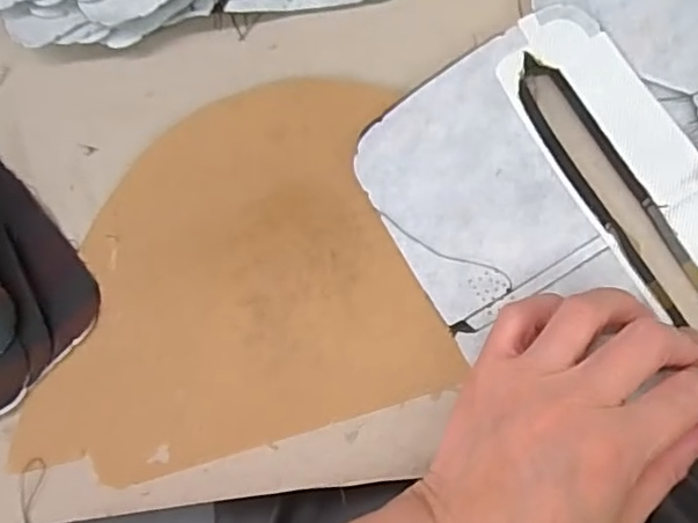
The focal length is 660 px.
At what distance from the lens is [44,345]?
1.129 feet

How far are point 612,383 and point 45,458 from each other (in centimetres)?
27.1

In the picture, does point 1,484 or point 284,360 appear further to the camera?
point 1,484

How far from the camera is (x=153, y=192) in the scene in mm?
342

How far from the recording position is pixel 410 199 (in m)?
0.308

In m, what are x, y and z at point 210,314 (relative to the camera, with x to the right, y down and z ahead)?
(-0.066, 0.026, 0.325)

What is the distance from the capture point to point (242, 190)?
13.09 inches

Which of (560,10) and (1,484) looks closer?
(560,10)

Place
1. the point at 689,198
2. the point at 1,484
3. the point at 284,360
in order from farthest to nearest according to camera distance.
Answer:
1. the point at 1,484
2. the point at 284,360
3. the point at 689,198

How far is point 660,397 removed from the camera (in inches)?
9.10

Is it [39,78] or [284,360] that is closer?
[284,360]

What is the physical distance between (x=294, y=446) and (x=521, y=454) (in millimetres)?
114

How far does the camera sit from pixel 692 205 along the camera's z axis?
0.906ft

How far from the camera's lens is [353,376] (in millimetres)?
305

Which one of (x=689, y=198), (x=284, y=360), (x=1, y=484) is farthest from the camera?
(x=1, y=484)

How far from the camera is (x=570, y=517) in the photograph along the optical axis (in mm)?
229

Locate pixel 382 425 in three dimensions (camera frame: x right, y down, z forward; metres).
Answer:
(0.016, 0.074, 0.297)

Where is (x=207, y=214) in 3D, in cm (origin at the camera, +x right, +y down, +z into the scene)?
(-6.8, -2.2, 33.4)

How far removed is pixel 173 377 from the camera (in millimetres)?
323

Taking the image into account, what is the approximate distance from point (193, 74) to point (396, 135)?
110 millimetres

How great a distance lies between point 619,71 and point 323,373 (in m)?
0.191

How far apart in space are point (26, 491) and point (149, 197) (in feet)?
0.511

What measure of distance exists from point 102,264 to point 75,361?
1.96 inches
